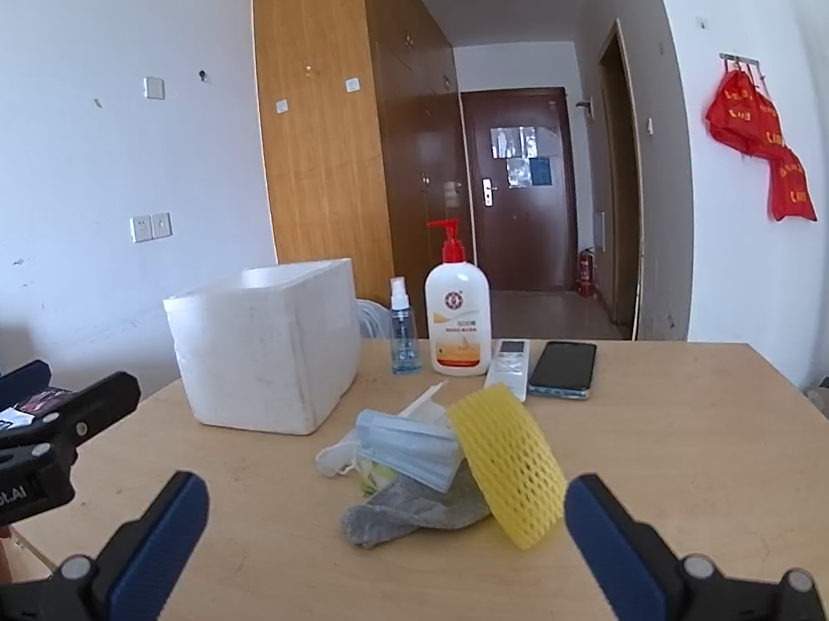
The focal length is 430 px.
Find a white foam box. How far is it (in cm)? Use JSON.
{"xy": [265, 341], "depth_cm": 41.9}
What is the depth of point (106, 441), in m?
0.466
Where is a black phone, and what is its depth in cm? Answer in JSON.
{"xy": [565, 366], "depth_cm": 51.3}
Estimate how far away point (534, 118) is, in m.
3.503
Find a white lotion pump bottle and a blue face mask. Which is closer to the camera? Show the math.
White lotion pump bottle: pixel (456, 291), depth ≈ 51.5 cm
Blue face mask: pixel (425, 452), depth ≈ 31.1 cm
Comparison: 31.1 < 51.5
Closer: blue face mask
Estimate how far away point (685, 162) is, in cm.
126.4
